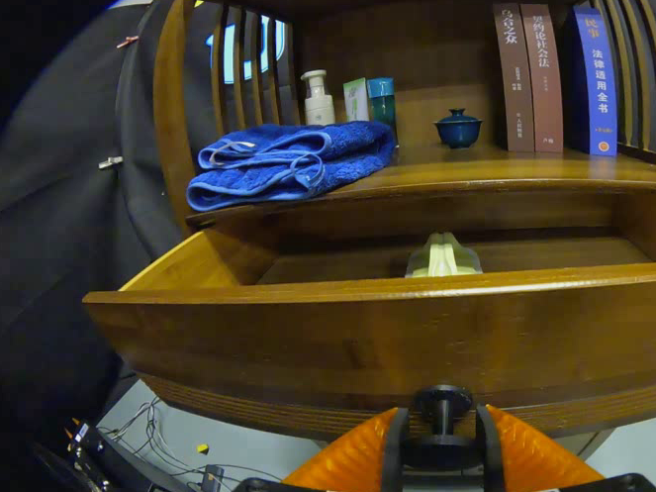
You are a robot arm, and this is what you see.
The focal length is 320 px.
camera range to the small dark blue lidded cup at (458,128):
40.0 centimeters
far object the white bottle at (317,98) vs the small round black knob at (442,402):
The white bottle
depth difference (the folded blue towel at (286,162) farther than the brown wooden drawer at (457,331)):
16.8 centimeters
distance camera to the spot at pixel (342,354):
13.0 centimeters
